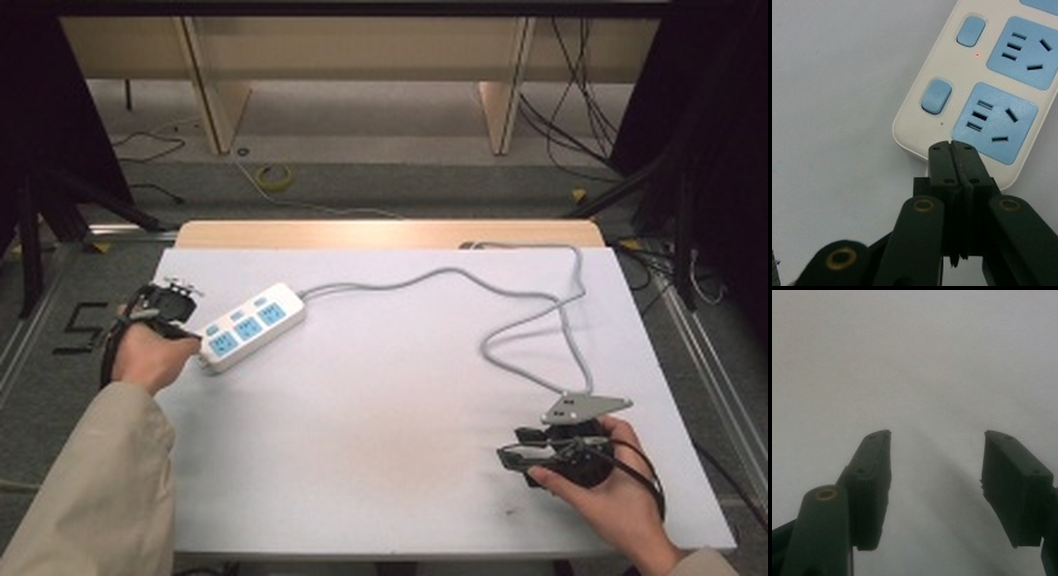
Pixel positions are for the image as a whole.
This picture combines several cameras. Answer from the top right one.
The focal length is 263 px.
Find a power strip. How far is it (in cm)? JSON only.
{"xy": [987, 77], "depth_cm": 13.7}
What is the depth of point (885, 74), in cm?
18.1
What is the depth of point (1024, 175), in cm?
15.4
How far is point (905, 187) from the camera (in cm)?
16.3
